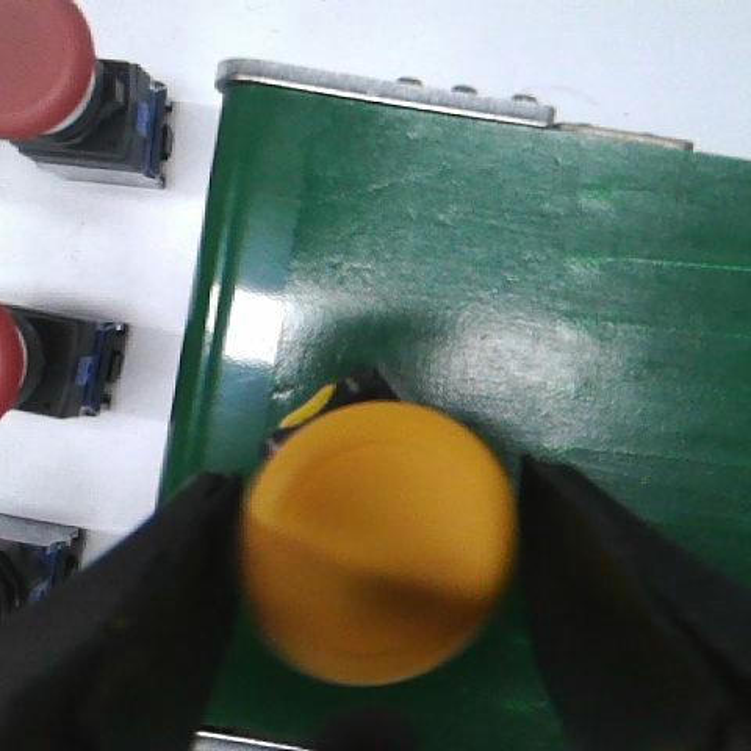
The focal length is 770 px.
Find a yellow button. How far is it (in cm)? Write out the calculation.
Pixel: (380, 515)
Edge pixels: (378, 402), (378, 682)
Span in the image = 682 - 402 = 280 px
Real span ~ 3.7 cm
Distance from the camera = focal length * real span / span in the image = 770 * 3.7 / 280 = 10.2 cm
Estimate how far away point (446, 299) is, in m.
0.18
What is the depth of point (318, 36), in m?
0.25
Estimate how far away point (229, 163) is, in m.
0.18
